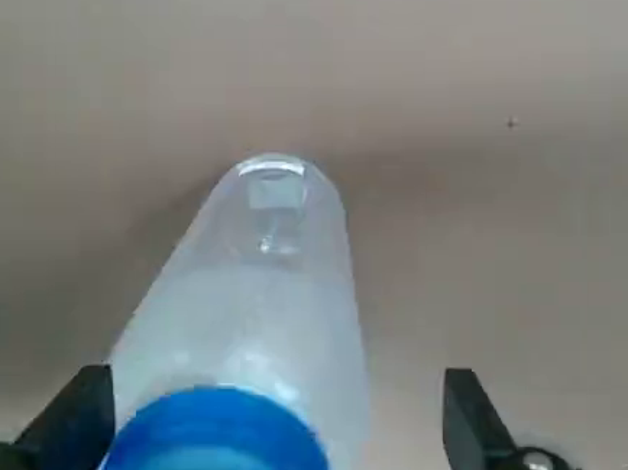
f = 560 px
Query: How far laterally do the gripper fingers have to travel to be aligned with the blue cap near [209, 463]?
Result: Left 1.5cm
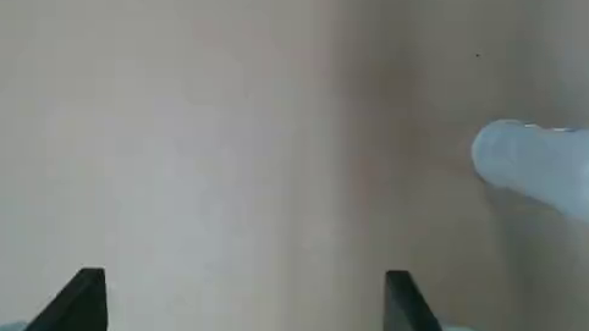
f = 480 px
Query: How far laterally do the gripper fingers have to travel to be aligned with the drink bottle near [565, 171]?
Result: Right 27.0cm
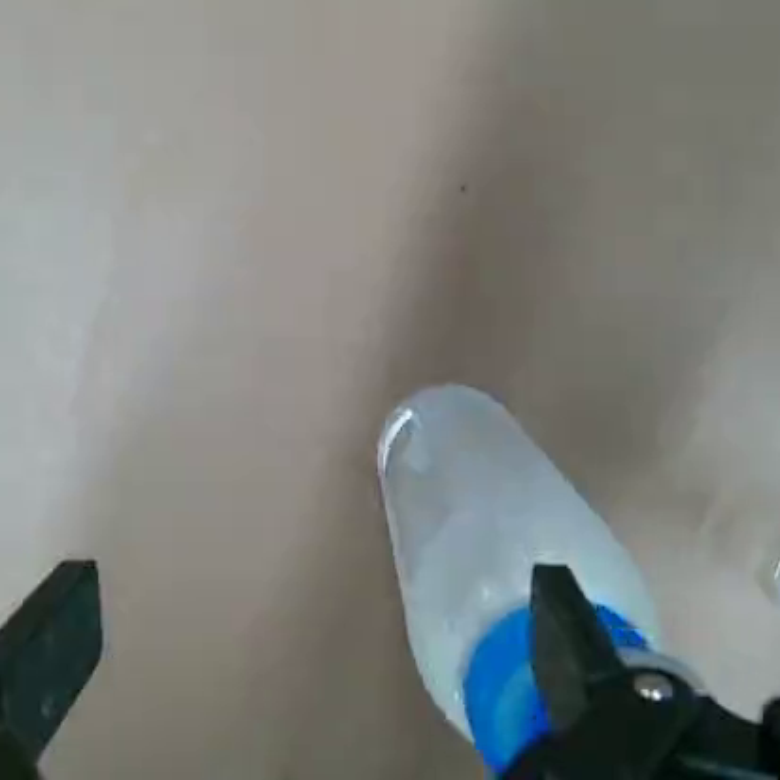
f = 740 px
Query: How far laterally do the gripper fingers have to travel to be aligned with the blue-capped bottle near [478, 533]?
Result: Right 4.6cm
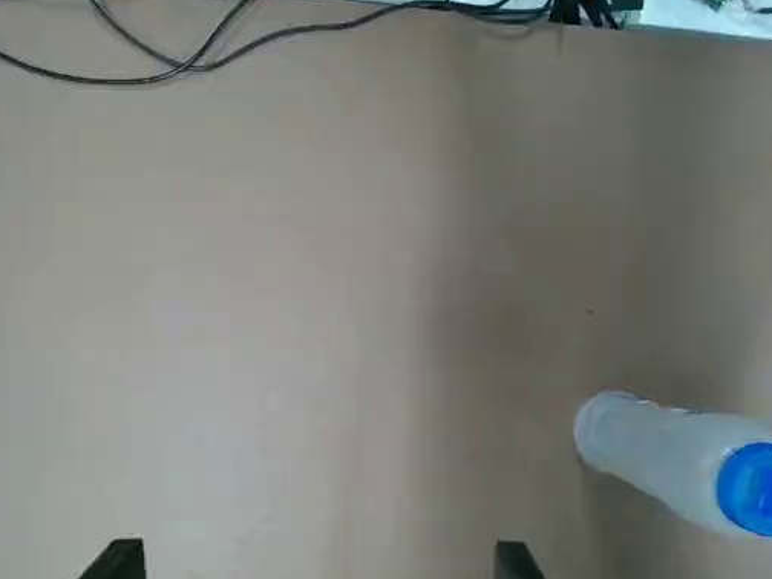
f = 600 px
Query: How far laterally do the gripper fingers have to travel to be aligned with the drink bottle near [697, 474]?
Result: Right 25.4cm
